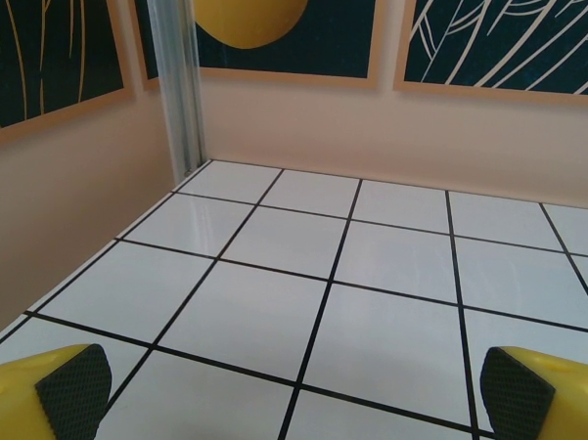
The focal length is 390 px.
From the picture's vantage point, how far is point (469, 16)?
1.299 ft

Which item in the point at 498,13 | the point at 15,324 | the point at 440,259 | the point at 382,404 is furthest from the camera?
the point at 498,13

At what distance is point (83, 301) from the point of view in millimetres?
289

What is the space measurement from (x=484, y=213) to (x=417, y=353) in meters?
0.220

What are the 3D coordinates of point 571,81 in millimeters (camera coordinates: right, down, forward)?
(286, -142, 398)

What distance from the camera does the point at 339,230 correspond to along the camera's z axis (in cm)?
38.0

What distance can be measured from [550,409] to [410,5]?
0.430 metres

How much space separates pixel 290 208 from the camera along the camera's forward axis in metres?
0.415

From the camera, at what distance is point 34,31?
0.313 m

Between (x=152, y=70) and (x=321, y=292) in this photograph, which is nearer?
(x=321, y=292)

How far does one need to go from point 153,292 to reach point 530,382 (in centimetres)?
27.4

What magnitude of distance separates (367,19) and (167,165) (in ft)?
0.986

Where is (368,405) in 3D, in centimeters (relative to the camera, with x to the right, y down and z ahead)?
(4.3, 10.7, 22.1)

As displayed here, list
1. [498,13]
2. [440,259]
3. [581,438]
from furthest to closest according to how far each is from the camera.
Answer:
[498,13] → [440,259] → [581,438]

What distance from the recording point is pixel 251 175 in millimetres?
485

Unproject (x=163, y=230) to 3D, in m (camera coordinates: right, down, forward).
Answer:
(-0.127, 0.010, 0.375)

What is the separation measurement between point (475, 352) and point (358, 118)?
30.6 cm

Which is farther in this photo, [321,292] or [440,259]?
[440,259]

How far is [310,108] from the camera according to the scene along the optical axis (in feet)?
1.582

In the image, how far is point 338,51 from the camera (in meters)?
0.444

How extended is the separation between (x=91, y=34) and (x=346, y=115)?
0.285 meters

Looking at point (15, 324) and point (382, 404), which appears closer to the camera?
point (382, 404)

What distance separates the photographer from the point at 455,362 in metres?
0.248
